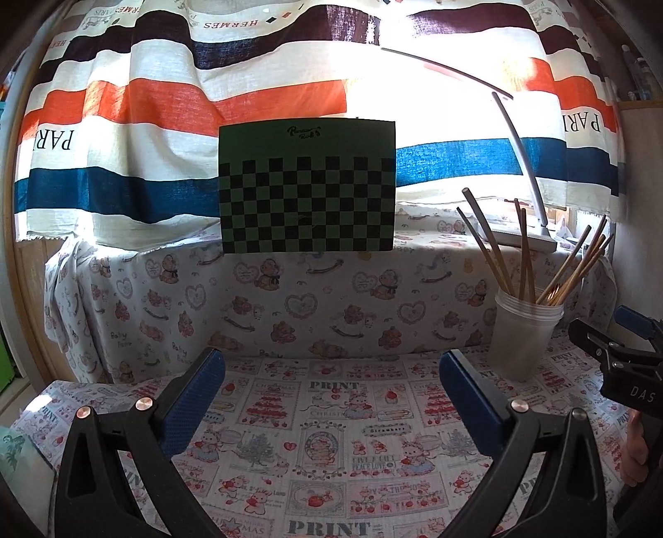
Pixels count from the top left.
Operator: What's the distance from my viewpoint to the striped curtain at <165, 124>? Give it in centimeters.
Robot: 22.9 centimetres
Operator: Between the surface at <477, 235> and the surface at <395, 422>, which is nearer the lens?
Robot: the surface at <395, 422>
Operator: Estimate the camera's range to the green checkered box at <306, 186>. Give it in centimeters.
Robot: 22.7 centimetres
